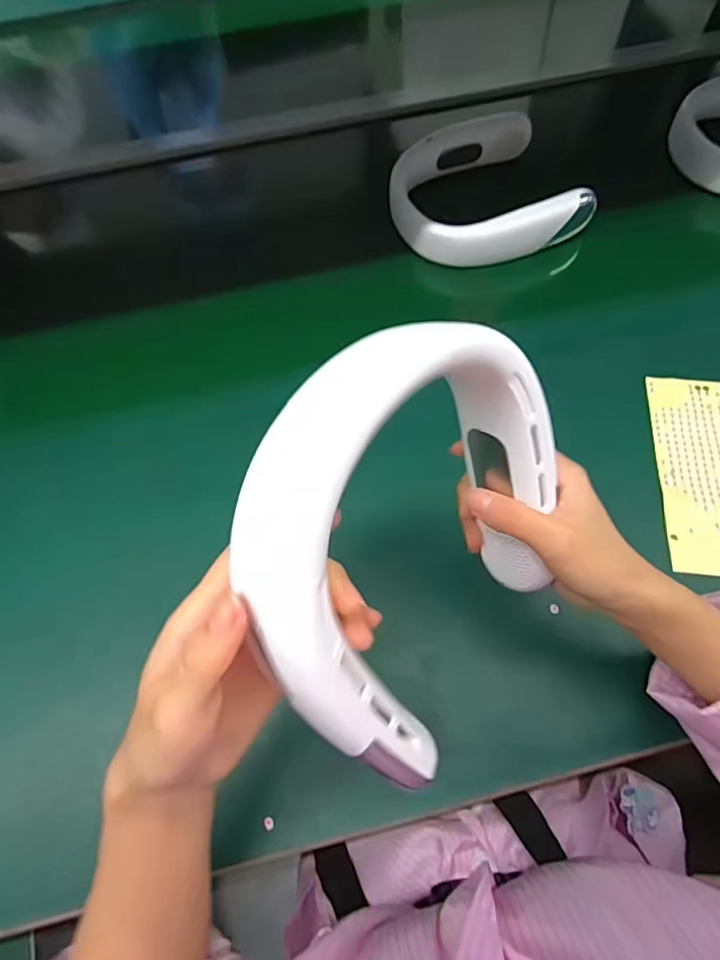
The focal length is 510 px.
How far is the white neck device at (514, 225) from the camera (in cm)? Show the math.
Endpoints: (388, 191), (595, 193)
True size ≈ 23.6 cm
Size in pixels = √((595 - 388)² + (193 - 191)²) = 207 px
Depth = focal length × true size / size in pixels = 510 × 23.6 / 207 = 58.1 cm
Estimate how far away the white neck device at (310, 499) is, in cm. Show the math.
Endpoints: (409, 325), (409, 789)
True size ≈ 21.8 cm
Size in pixels = 789 - 325 = 464 px
Depth = focal length × true size / size in pixels = 510 × 21.8 / 464 = 24.0 cm
